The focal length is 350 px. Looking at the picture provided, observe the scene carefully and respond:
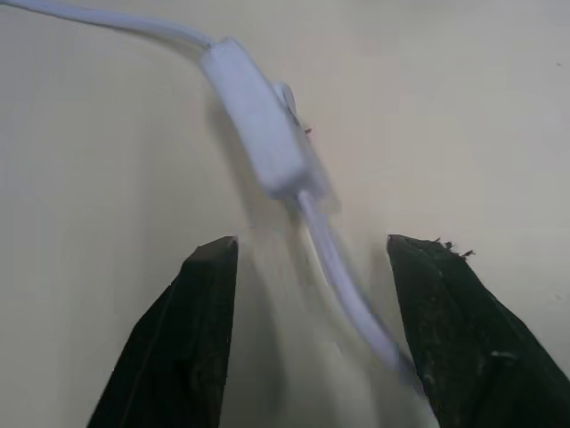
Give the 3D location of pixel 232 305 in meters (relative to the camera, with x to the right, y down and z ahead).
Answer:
(-0.014, 0.024, 0.093)

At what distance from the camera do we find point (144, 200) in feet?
0.415

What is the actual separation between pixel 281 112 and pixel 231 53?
28 millimetres

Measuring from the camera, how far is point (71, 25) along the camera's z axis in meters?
0.166

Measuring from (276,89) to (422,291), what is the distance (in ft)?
0.241

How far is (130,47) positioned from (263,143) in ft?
0.339

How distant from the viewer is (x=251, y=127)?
0.320ft

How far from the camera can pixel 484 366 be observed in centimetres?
6.1

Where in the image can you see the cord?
(342, 284)

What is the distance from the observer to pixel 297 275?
10.9 centimetres

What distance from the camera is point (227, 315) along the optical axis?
87mm

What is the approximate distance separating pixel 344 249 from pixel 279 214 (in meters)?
0.025

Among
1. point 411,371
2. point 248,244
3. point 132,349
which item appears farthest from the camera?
point 248,244

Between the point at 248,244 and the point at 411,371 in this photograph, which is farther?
the point at 248,244

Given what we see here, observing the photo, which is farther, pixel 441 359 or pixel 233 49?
pixel 233 49

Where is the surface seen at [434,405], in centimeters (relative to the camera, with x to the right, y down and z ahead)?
(3.2, 4.0, 7.4)

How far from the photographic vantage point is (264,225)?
0.117 metres

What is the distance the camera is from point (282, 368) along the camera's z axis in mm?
98
